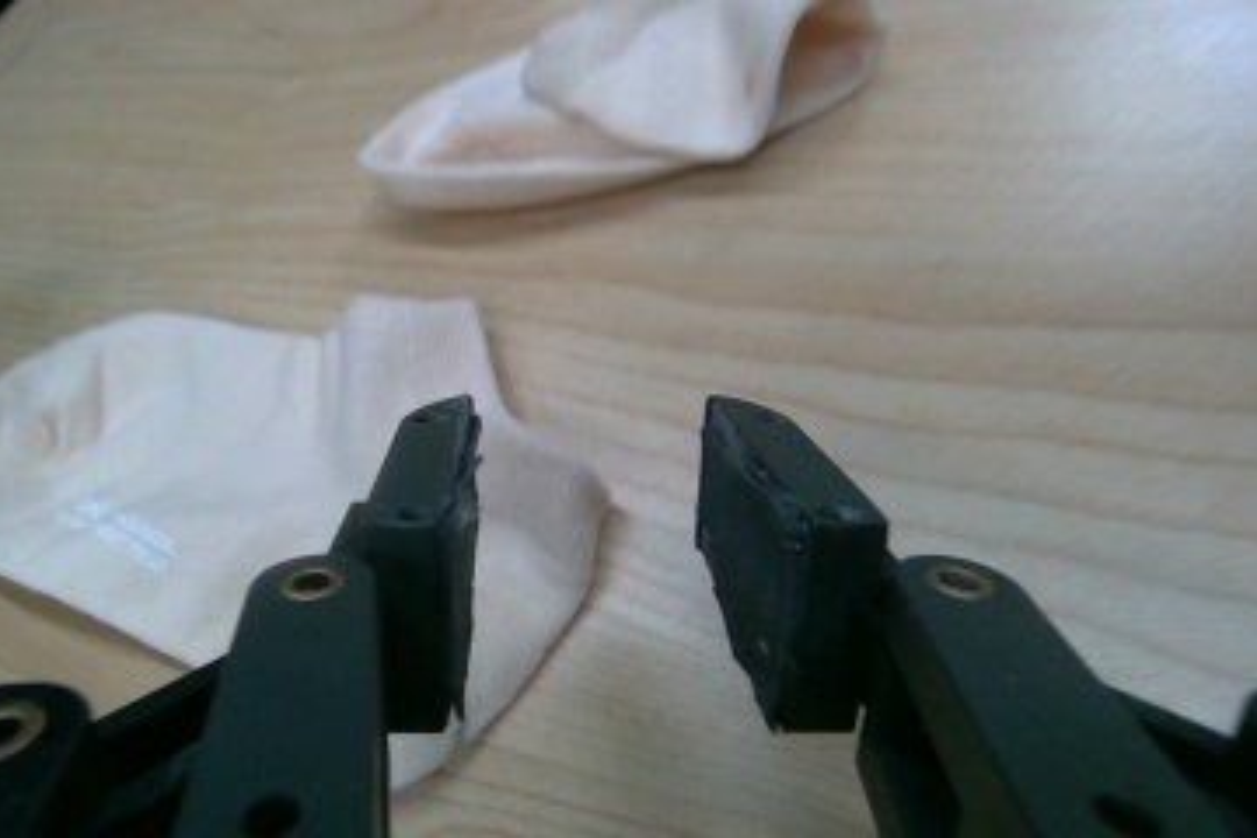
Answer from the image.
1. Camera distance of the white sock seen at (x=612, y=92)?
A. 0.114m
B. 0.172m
B. 0.172m
